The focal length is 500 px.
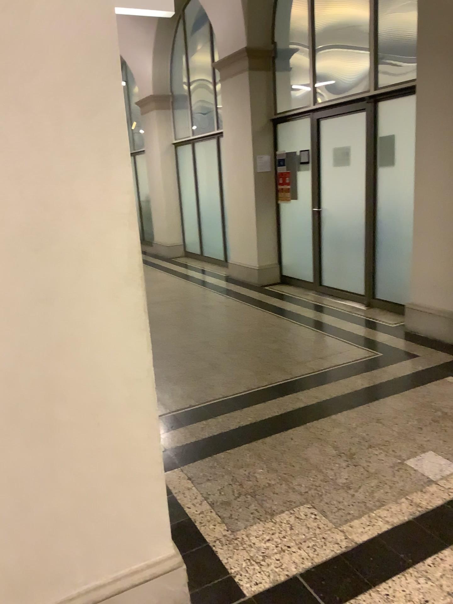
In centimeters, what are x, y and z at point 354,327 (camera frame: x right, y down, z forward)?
(122, 31, 479)

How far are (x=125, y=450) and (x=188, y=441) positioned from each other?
55.8 inches

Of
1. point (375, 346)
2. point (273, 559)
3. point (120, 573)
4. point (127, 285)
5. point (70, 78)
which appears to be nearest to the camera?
point (70, 78)

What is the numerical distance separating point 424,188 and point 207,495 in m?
3.17

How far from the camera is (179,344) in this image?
4.67 metres

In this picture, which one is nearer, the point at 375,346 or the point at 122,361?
the point at 122,361

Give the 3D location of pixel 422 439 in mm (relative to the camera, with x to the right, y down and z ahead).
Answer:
(1091, 795, 2787)

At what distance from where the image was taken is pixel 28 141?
1298 mm

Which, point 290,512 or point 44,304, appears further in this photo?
point 290,512

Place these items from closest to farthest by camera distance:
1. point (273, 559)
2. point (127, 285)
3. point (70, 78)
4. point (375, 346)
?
point (70, 78)
point (127, 285)
point (273, 559)
point (375, 346)

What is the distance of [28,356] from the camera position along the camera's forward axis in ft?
4.55

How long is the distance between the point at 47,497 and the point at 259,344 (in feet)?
10.4

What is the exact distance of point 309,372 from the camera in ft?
12.6

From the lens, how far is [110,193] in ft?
4.65

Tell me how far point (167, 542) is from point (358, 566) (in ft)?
2.51

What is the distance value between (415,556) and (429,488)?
0.48 meters

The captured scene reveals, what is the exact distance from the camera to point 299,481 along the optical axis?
249cm

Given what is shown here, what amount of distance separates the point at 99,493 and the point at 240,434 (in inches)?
59.7

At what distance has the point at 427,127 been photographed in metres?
4.13

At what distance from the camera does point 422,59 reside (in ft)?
13.2

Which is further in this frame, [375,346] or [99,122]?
[375,346]

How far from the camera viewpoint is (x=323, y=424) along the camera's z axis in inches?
119

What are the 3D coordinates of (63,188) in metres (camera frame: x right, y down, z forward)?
(-0.44, -0.29, 1.36)
